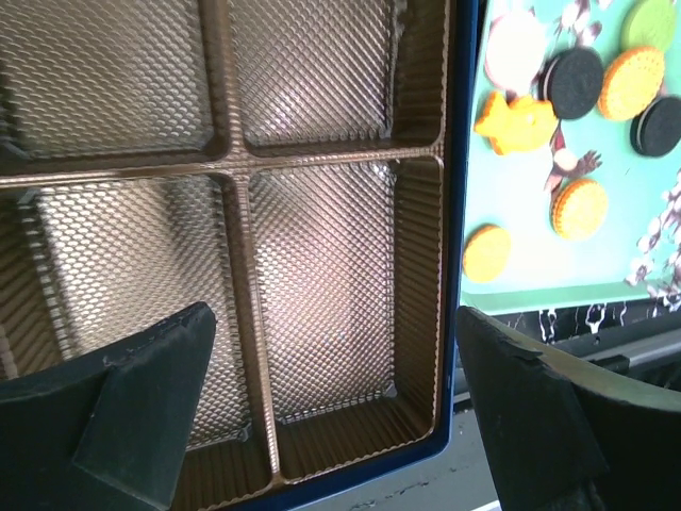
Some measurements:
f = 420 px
Q: To come at the green cookie at [649, 26] from its side facing the gripper, should you approach it from its left or right, in the camera's view?
A: left
Q: If the pink cookie at [516, 43] got shoved away from the green cookie at [649, 26], would it move to the right from the camera's view?
A: no
Q: Sorting detections by x descending, would the pink cookie at [516, 43] come before or after an object sitting exactly at the image centre?
A: before
